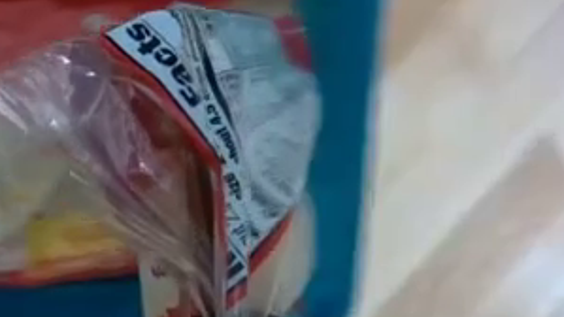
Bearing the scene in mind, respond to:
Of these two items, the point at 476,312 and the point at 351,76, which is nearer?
the point at 351,76

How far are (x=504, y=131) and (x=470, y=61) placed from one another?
0.151 feet

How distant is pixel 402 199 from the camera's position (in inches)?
13.48

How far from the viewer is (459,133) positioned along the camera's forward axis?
0.360m

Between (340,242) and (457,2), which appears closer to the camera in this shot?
(340,242)

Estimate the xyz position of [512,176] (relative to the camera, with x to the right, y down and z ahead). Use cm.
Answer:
(12.8, 1.2, 38.0)

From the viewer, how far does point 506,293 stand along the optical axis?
0.383 metres

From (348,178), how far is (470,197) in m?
0.146

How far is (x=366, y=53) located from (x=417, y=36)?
0.363ft

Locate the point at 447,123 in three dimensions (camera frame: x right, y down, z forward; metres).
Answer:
(0.086, -0.017, 0.356)

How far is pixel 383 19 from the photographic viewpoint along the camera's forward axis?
1.093ft

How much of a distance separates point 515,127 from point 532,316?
11.5 centimetres

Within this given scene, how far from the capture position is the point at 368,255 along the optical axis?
13.11 inches

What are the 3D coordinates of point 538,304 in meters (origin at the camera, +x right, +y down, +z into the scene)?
(0.153, 0.090, 0.396)

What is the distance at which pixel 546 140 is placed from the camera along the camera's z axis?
1.287 ft

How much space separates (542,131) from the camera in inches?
15.37

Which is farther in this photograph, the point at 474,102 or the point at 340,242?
the point at 474,102

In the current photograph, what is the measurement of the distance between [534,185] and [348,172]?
0.621 feet

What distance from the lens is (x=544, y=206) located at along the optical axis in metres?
0.394

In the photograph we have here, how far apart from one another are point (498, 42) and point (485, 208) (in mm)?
91

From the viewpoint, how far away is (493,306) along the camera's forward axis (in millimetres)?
378
